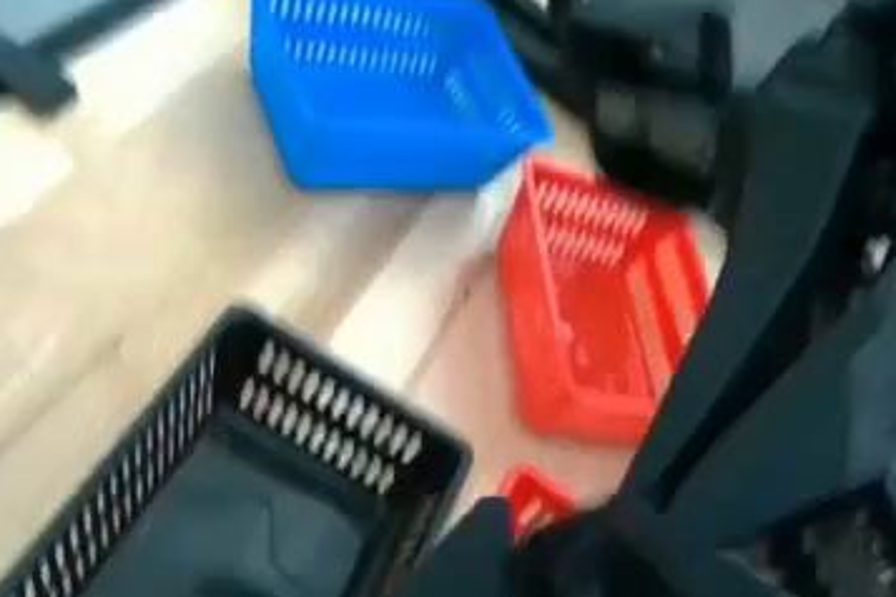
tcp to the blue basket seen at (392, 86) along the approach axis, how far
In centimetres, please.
43.3 cm

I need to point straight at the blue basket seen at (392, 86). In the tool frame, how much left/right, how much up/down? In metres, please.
0.065 m left, then 0.053 m up

